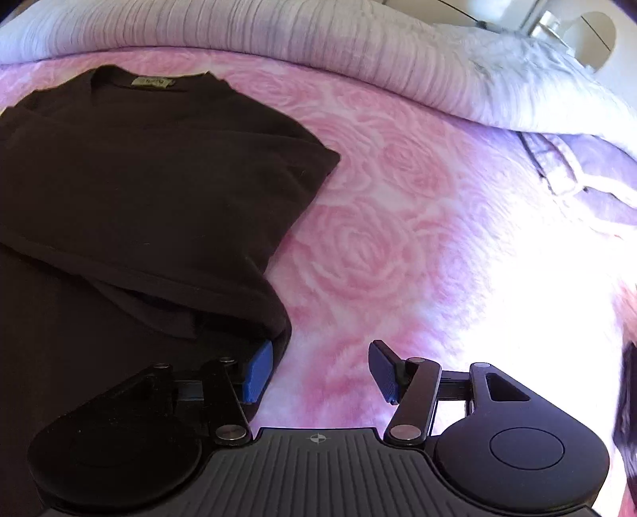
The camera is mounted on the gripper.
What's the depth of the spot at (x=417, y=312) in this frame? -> 19.8 centimetres
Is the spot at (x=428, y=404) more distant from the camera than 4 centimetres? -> Yes
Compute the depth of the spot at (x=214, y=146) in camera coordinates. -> 22.1 centimetres
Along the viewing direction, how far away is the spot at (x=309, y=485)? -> 4.4 centimetres
